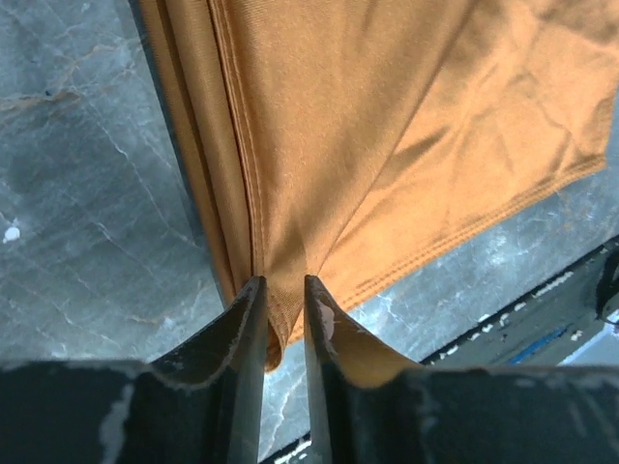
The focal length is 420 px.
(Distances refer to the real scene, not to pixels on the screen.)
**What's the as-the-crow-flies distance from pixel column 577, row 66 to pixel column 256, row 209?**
~18.8 cm

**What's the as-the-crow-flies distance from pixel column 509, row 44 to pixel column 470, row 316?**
~15.9 cm

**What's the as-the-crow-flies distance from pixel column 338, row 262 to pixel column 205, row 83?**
~9.4 cm

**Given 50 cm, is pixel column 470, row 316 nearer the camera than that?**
Yes

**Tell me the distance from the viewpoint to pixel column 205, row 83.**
11.6 cm or so.

